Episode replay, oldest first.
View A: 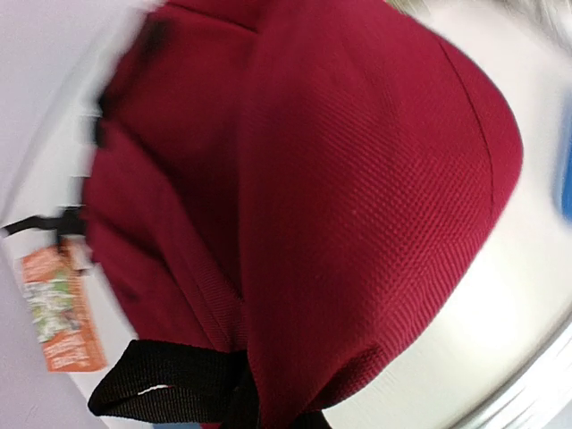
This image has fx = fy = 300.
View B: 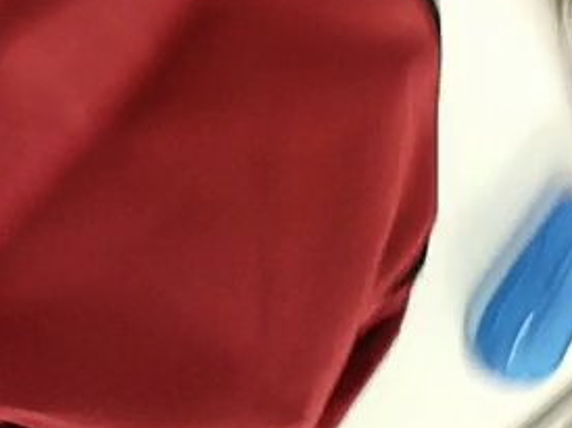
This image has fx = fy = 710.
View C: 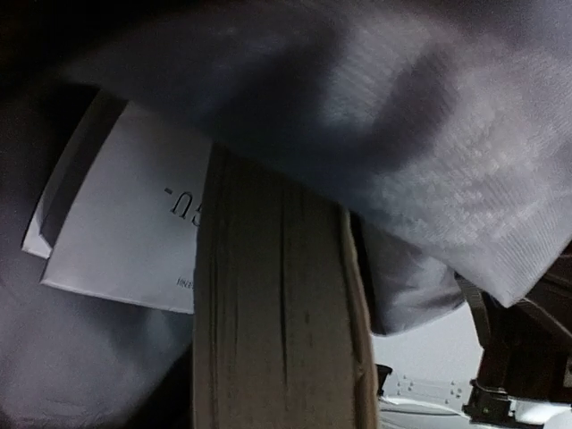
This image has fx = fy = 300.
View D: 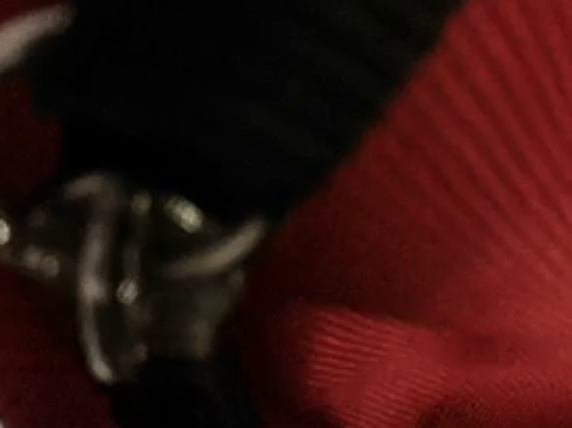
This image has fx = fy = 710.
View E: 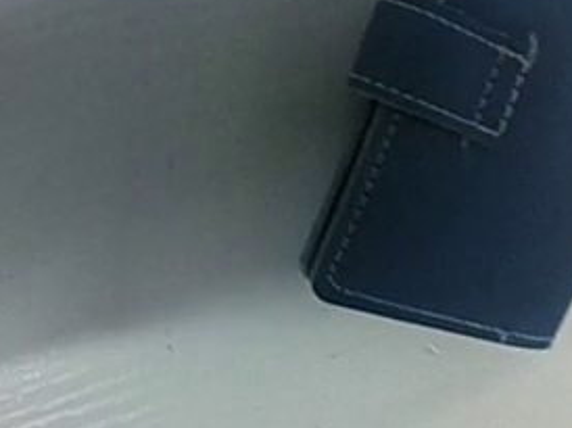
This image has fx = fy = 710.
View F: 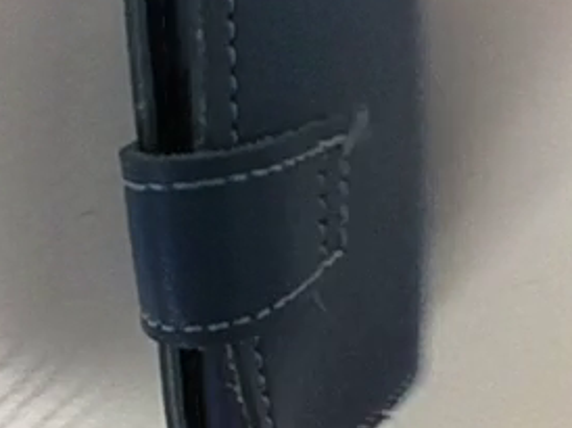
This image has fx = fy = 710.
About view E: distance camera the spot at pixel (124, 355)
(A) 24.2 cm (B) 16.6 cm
(B) 16.6 cm
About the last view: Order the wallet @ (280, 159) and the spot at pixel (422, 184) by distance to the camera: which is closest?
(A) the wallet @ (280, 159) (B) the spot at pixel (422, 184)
(A) the wallet @ (280, 159)
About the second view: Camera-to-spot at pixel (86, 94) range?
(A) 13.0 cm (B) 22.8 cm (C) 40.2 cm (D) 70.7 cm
(B) 22.8 cm
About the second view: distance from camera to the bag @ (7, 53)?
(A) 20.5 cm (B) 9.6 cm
(A) 20.5 cm
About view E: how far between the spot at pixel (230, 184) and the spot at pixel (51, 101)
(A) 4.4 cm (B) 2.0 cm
(A) 4.4 cm
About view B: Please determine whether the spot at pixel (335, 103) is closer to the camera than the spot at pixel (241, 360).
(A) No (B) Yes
(A) No
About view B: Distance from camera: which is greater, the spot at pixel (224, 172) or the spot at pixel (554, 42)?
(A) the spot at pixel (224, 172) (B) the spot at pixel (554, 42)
(B) the spot at pixel (554, 42)
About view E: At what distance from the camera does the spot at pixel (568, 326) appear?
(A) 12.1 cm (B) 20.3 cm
(B) 20.3 cm
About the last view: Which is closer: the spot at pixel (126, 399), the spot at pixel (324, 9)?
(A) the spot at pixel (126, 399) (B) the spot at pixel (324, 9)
(B) the spot at pixel (324, 9)
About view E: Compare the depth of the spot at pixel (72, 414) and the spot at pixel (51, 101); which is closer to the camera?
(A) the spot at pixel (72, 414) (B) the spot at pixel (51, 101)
(B) the spot at pixel (51, 101)
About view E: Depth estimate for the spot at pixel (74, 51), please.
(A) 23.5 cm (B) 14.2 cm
(B) 14.2 cm
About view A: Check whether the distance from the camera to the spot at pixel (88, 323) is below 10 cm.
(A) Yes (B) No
(B) No
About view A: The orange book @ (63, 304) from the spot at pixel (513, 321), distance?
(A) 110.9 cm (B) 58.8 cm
(B) 58.8 cm
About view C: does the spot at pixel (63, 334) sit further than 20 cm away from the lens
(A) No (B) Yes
(A) No
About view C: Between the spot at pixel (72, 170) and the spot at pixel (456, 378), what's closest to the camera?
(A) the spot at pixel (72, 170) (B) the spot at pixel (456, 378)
(A) the spot at pixel (72, 170)
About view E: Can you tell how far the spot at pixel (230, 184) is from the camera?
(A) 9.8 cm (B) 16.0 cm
(B) 16.0 cm
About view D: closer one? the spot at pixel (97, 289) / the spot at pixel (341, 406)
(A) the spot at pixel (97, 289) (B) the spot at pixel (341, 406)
(A) the spot at pixel (97, 289)
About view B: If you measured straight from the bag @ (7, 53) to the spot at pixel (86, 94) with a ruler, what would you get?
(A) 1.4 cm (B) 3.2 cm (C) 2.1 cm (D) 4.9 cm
(B) 3.2 cm
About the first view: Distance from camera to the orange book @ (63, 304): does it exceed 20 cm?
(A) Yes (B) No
(A) Yes
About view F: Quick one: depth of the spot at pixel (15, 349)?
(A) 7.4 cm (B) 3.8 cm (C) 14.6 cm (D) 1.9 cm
(C) 14.6 cm
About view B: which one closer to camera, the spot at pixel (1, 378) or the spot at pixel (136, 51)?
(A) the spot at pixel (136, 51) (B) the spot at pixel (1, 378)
(B) the spot at pixel (1, 378)
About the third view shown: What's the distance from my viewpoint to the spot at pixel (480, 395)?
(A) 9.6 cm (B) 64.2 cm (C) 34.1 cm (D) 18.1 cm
(C) 34.1 cm
